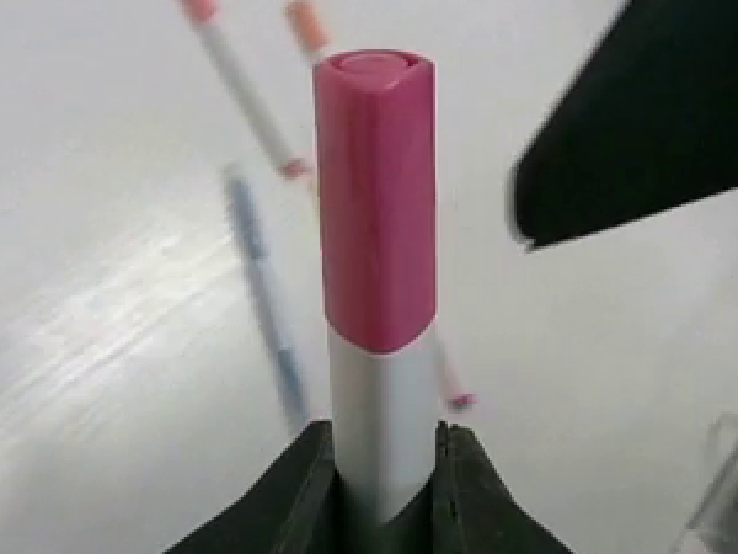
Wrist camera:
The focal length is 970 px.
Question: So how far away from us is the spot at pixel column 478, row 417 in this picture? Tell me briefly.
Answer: The spot at pixel column 478, row 417 lies at roughly 535 millimetres from the camera.

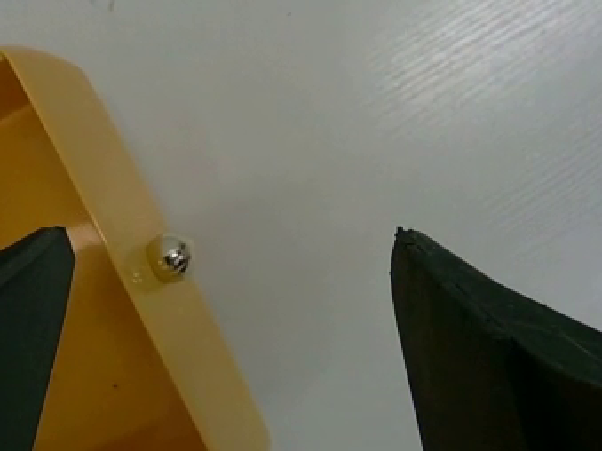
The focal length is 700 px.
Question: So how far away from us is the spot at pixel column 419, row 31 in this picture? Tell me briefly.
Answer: The spot at pixel column 419, row 31 lies at roughly 423 millimetres from the camera.

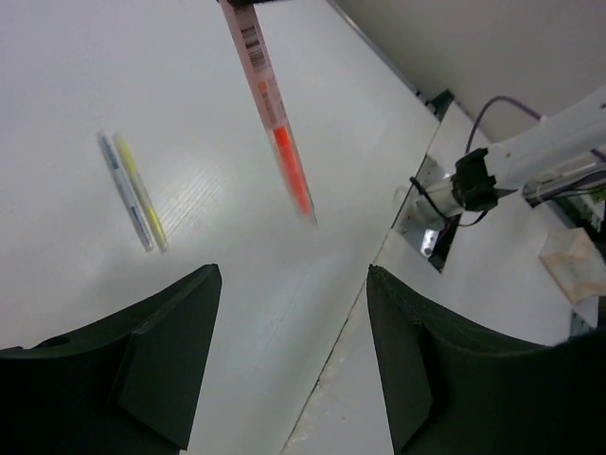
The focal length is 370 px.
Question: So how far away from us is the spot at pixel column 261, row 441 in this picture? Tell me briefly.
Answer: The spot at pixel column 261, row 441 lies at roughly 428 millimetres from the camera.

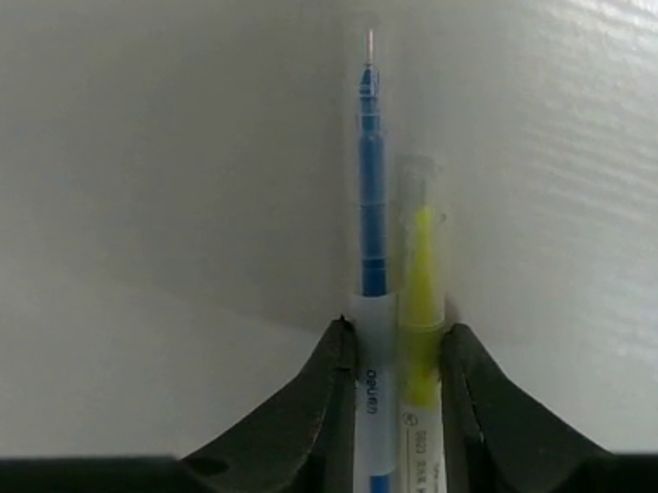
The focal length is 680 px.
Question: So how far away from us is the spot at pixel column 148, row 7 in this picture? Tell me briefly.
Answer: The spot at pixel column 148, row 7 lies at roughly 127 millimetres from the camera.

